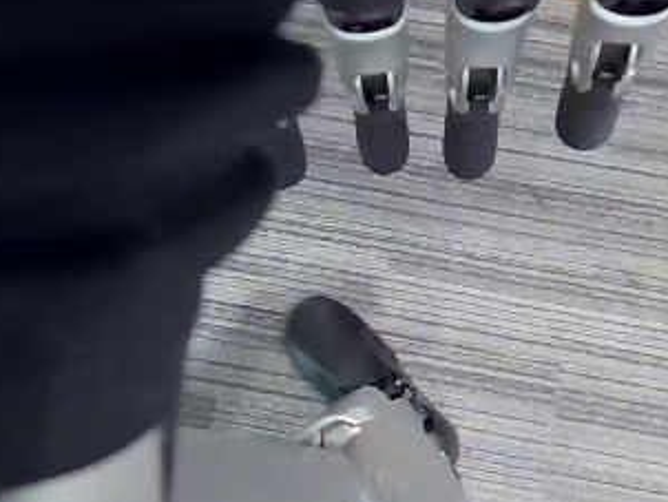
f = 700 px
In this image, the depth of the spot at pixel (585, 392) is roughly 58 centimetres.
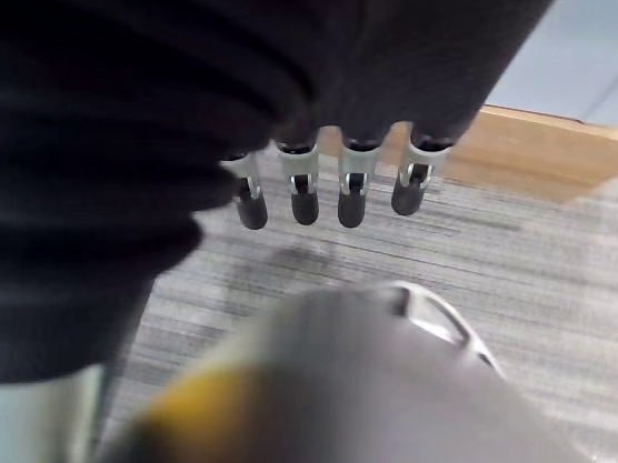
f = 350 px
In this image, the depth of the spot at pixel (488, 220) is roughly 61 centimetres.
